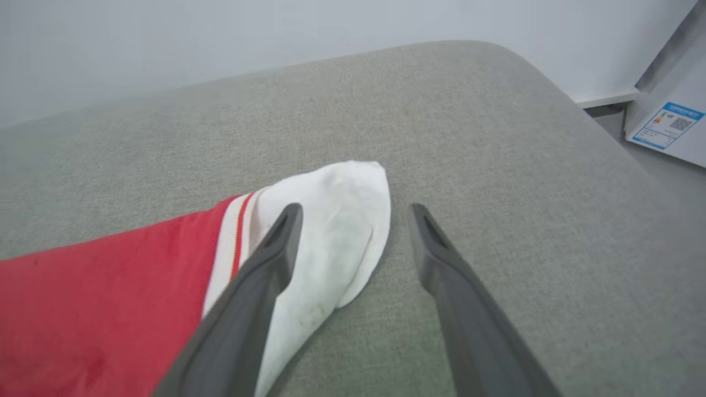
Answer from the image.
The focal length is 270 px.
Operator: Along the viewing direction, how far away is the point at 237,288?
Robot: 7.0 cm
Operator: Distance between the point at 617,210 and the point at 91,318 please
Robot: 32.1 cm
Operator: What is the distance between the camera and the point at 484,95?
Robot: 24.6 cm
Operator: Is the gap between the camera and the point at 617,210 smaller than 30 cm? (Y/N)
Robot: Y
